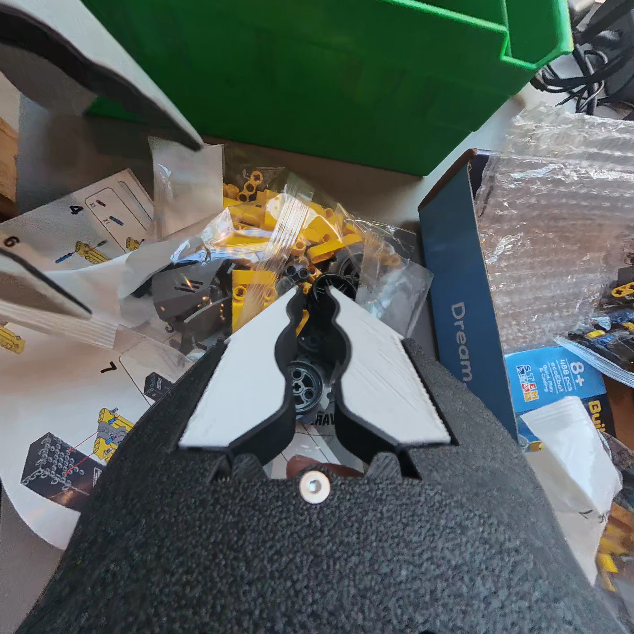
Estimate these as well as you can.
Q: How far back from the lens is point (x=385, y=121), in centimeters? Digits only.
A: 17.3
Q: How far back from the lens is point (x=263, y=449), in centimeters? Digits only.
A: 6.9
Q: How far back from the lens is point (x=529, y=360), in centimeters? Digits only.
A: 19.4
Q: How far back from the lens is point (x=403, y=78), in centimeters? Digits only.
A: 14.5
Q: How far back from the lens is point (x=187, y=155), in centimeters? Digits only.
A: 14.7
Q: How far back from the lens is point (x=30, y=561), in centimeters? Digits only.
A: 13.3
